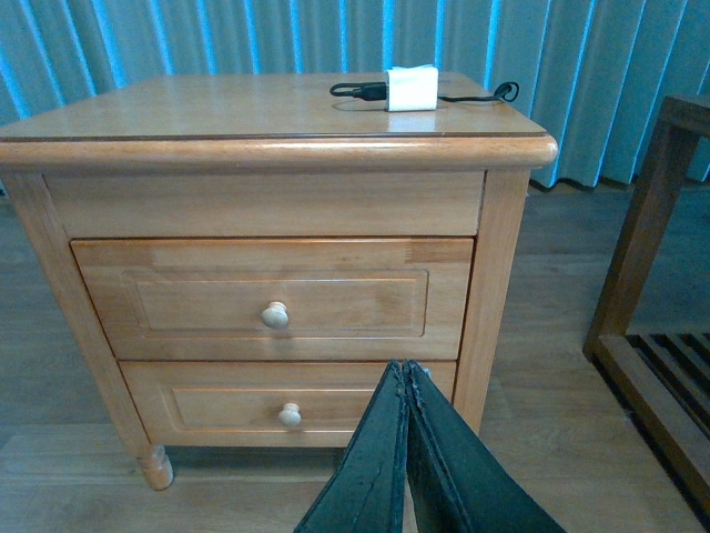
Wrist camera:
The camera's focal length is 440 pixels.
(1) longest dimension the drawer at (181, 299)
[metres]
Solution: 0.362
(2) How far apart are the dresser at (250, 239) and the drawer at (181, 299) in real space, point to point, in metres?
Solution: 0.099
